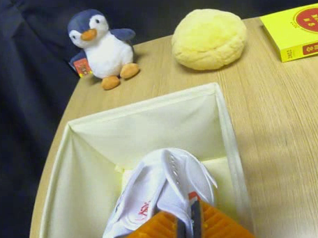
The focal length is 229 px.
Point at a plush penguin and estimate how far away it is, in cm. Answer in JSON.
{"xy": [101, 48], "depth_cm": 50.5}
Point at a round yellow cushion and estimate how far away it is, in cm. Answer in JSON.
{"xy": [209, 39], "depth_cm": 41.9}
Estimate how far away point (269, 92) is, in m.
0.407
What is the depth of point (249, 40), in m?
0.527
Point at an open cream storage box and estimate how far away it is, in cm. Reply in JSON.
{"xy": [69, 178], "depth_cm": 22.4}
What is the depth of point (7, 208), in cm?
54.2
